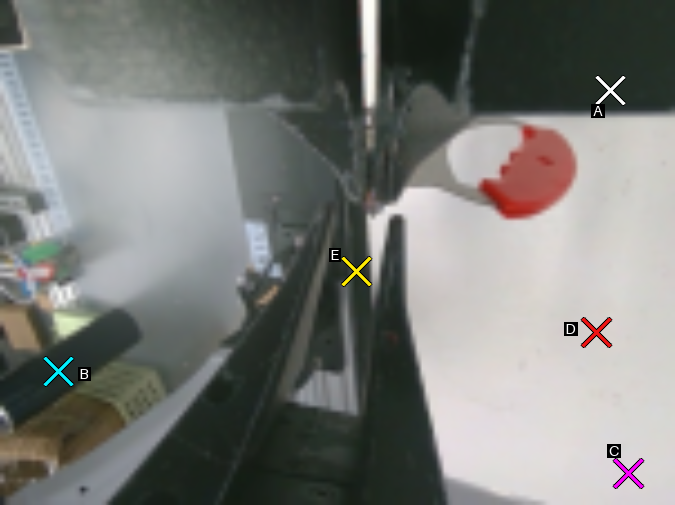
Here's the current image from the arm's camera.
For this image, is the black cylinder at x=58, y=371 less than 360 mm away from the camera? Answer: no
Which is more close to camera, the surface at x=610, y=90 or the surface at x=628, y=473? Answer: the surface at x=610, y=90
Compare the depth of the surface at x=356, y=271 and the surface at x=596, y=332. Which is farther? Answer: the surface at x=356, y=271
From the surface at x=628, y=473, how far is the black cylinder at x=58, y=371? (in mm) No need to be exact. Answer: 730 mm
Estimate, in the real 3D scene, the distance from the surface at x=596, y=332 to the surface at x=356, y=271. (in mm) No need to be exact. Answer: 251 mm
